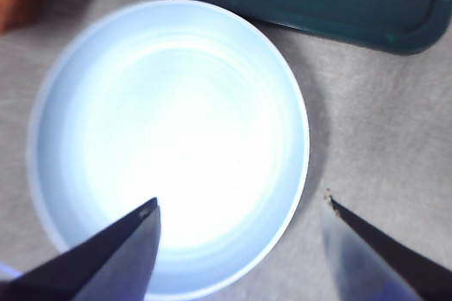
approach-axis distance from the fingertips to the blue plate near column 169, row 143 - 14.4 cm
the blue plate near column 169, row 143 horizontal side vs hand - left
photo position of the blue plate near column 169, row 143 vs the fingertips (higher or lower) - higher
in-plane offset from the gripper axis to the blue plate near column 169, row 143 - left: 5.1 cm / down: 3.7 cm
